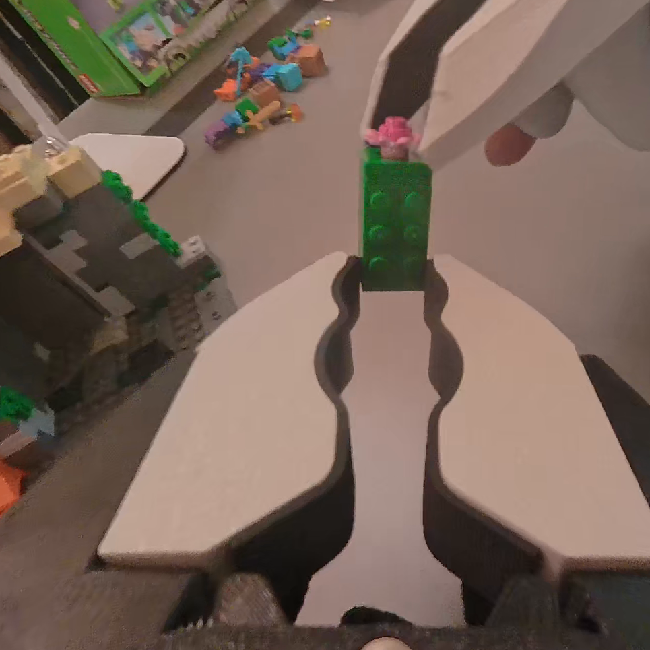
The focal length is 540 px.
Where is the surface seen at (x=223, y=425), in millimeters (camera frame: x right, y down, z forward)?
(-14, 14, 82)

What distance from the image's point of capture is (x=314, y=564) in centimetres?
7.7

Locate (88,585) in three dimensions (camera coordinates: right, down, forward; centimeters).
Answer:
(-2.5, 2.8, 6.4)

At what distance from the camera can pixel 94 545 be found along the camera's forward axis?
0.224ft

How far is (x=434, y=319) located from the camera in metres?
0.12

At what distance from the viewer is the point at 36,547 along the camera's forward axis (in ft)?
0.23

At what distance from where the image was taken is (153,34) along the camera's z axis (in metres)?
0.50

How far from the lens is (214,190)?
0.36 m

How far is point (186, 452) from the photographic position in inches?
3.11

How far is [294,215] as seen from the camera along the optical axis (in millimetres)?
314

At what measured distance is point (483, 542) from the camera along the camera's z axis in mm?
67
